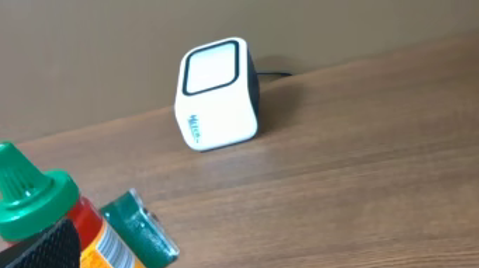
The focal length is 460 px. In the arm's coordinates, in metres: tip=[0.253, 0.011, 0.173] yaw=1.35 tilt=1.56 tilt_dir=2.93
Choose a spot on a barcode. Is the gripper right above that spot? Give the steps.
Barcode: pixel (114, 250)
Where the gripper would land: below the picture
Offset right in the picture: about -0.133 m
Offset up in the picture: about 0.114 m
Picture right, in the arm's axes = (cos(yaw), sin(yaw)) = (cos(1.35), sin(1.35)) = (0.219, 0.976)
Picture up, in the arm's axes = (-sin(yaw), cos(yaw)) = (-0.976, 0.219)
Move = offset right * picture right + offset up * picture up = -0.133 * (0.219, 0.976) + 0.114 * (-0.976, 0.219) = (-0.140, -0.105) m
Target = tip + move = (0.253, 0.011) + (-0.140, -0.105) = (0.113, -0.094) m
Distance to move = sqrt((-0.140)^2 + (-0.105)^2) = 0.175 m
Lined up (within 0.02 m)? 0.175 >= 0.02, so no
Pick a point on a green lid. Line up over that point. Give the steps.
Green lid: pixel (40, 194)
Where the gripper would land: below the picture
Offset right in the picture: about -0.142 m
Offset up in the picture: about 0.101 m
Picture right, in the arm's axes = (cos(yaw), sin(yaw)) = (cos(1.35), sin(1.35)) = (0.219, 0.976)
Picture up, in the arm's axes = (-sin(yaw), cos(yaw)) = (-0.976, 0.219)
Move = offset right * picture right + offset up * picture up = -0.142 * (0.219, 0.976) + 0.101 * (-0.976, 0.219) = (-0.130, -0.116) m
Target = tip + move = (0.253, 0.011) + (-0.130, -0.116) = (0.123, -0.105) m
Distance to move = sqrt((-0.130)^2 + (-0.116)^2) = 0.174 m
Lined up before the move (within 0.02 m)? 0.174 >= 0.02, so no
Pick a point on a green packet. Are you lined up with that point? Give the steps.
Green packet: pixel (132, 220)
Where the gripper would land: below the picture
Offset right in the picture: about -0.223 m
Offset up in the picture: about 0.263 m
Picture right, in the arm's axes = (cos(yaw), sin(yaw)) = (cos(1.35), sin(1.35)) = (0.219, 0.976)
Picture up, in the arm's axes = (-sin(yaw), cos(yaw)) = (-0.976, 0.219)
Move = offset right * picture right + offset up * picture up = -0.223 * (0.219, 0.976) + 0.263 * (-0.976, 0.219) = (-0.306, -0.160) m
Target = tip + move = (0.253, 0.011) + (-0.306, -0.160) = (-0.053, -0.149) m
Distance to move = sqrt((-0.306)^2 + (-0.160)^2) = 0.345 m
Lined up (within 0.02 m)? 0.345 >= 0.02, so no
